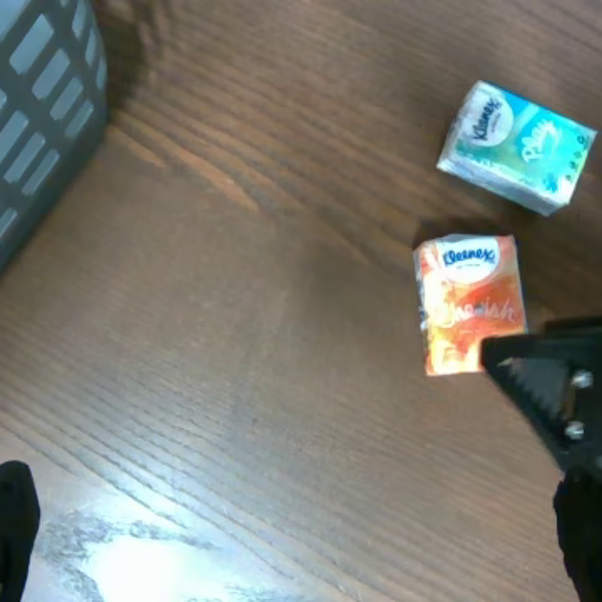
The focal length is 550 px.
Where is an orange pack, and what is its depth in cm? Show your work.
Location: (464, 265)
Opposite edges: (464, 236), (478, 369)
Apparent span = √((478 - 464)² + (369 - 236)²) = 134 px
True span ≈ 7.3 cm
Distance from the camera = focal length × true span / apparent span = 550 × 7.3 / 134 = 30.0 cm
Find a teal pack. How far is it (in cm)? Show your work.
Location: (515, 149)
Opposite edges: (455, 122), (579, 175)
Apparent span = √((579 - 455)² + (175 - 122)²) = 135 px
True span ≈ 7.6 cm
Distance from the camera = focal length × true span / apparent span = 550 × 7.6 / 135 = 31.0 cm
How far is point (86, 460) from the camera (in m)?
0.31
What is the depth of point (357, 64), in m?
0.34
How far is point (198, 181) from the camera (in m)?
0.33
